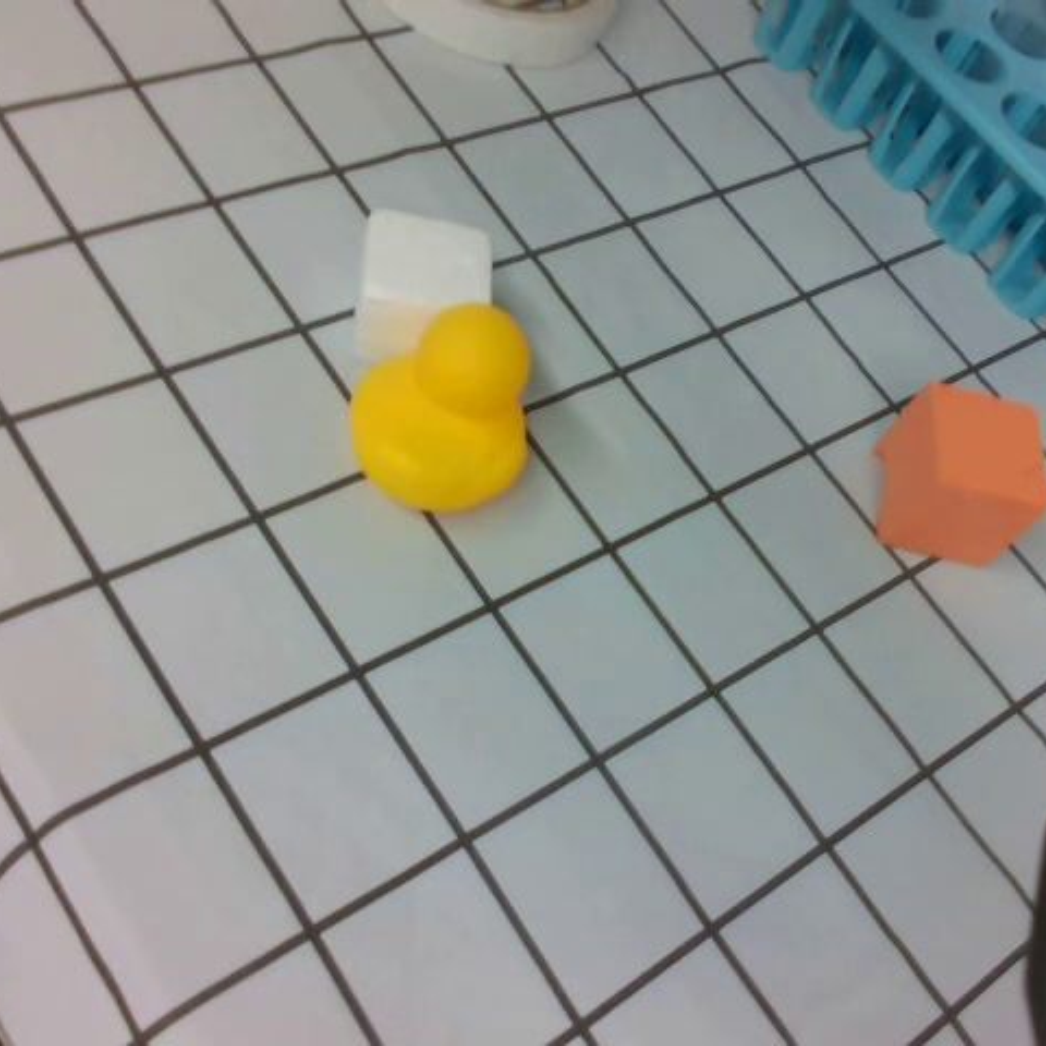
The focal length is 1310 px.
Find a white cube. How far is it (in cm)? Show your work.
Position in the image: (423, 271)
Endpoints: (360, 287), (491, 287)
Span in pixels = 491 - 360 = 131 px
True span: about 3.5 cm
Distance from the camera = focal length * true span / span in pixels = 1310 * 3.5 / 131 = 35.0 cm
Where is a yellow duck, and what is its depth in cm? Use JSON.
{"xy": [443, 417], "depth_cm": 33.4}
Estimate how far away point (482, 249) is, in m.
0.363
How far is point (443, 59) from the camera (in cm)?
43.7
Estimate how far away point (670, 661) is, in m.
0.346
